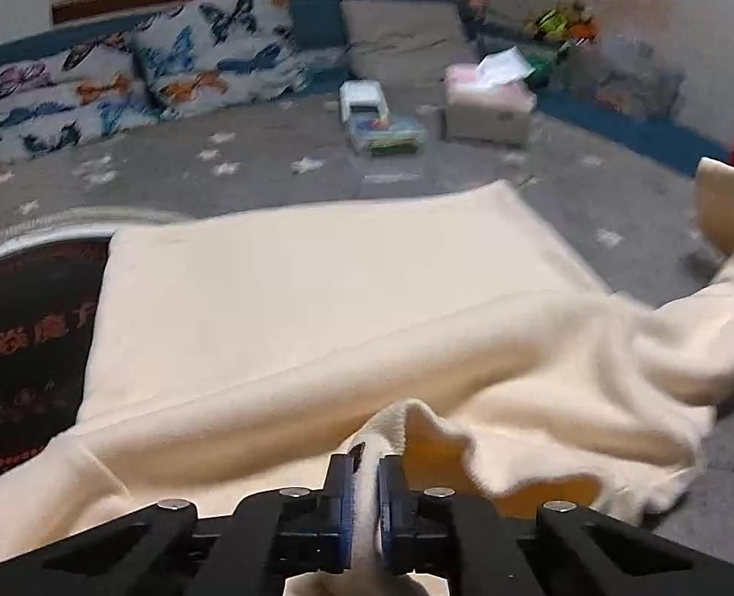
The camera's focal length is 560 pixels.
[INFO] camera depth of the cream garment located at <333, 287>: 30.5 cm.
[INFO] depth of pixel <731, 371>: 22.4 cm.
[INFO] pixel <321, 177> compared to pixel <340, 211>, nearer: Pixel <340, 211>.
[INFO] depth separation pixel <86, 461> to pixel <177, 14>: 156.2 cm.
[INFO] pixel <492, 133> distance to camera: 53.3 cm.
[INFO] line length the cream garment located at <333, 287> to pixel <340, 211>: 9.2 cm.
